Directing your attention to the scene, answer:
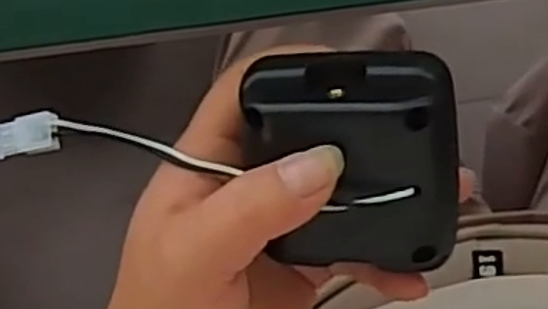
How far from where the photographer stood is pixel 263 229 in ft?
0.801

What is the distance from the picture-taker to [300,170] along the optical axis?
0.247 metres

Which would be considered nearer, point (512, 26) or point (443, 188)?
point (443, 188)

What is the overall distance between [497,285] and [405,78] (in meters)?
0.175

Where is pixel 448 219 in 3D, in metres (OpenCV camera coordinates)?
(0.055, 0.020, 0.269)

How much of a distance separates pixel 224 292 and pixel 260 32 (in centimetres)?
32.7

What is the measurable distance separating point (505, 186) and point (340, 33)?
174 mm

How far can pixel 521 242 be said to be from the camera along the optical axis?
0.409m

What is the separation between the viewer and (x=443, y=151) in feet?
0.857

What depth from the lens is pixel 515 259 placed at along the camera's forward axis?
39.9 cm

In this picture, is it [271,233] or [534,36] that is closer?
[271,233]

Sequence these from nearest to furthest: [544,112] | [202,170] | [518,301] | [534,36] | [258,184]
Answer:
[258,184], [202,170], [518,301], [544,112], [534,36]

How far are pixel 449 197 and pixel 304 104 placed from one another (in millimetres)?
55

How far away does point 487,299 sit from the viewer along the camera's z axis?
38.8 centimetres

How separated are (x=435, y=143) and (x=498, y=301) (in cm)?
15.8

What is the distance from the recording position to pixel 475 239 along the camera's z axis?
1.399 ft

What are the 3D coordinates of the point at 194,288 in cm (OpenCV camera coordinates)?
(-2.3, 3.9, 24.8)

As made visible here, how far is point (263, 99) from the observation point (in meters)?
0.257

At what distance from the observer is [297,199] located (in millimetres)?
246

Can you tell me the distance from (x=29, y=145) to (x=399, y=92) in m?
0.122

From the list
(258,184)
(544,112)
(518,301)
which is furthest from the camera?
(544,112)

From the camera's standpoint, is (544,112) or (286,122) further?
(544,112)

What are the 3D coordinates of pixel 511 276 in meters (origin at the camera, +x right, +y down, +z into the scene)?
(0.108, 0.055, 0.391)
